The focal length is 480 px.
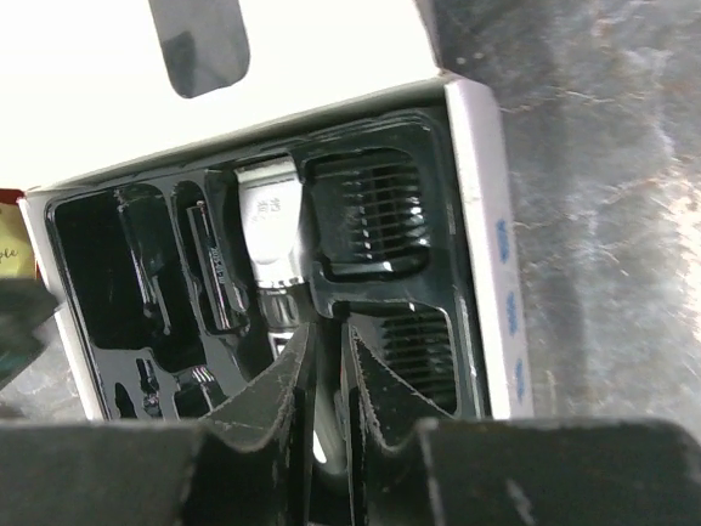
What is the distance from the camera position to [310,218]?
20.7 cm

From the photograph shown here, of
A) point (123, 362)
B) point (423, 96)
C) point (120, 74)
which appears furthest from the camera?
point (123, 362)

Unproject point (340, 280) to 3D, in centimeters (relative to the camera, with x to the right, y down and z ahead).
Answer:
(-0.4, 0.7, 20.4)

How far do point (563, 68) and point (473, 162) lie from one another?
0.233ft

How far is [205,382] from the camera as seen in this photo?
0.857 feet

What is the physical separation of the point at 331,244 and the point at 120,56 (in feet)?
0.421

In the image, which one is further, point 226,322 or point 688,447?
point 226,322

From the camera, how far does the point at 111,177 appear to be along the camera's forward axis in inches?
9.86

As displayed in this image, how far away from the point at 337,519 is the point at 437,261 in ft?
0.486

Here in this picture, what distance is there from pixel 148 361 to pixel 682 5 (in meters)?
0.300

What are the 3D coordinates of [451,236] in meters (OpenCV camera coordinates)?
(0.036, -0.010, 0.173)

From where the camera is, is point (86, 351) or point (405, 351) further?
point (86, 351)

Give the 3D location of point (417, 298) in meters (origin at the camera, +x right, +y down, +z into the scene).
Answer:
(0.026, 0.014, 0.187)

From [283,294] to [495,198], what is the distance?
10.2cm

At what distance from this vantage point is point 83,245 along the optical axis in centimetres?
28.1

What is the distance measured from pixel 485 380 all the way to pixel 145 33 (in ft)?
0.661

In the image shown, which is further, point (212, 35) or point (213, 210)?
point (213, 210)

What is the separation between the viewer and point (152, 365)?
0.908 ft

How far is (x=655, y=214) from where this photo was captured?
189mm

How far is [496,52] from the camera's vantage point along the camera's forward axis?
0.656ft

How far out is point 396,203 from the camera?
0.600ft

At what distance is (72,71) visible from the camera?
0.227 m

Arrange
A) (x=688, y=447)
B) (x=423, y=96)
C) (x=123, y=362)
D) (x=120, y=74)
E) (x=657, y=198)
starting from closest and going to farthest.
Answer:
(x=688, y=447) < (x=423, y=96) < (x=657, y=198) < (x=120, y=74) < (x=123, y=362)
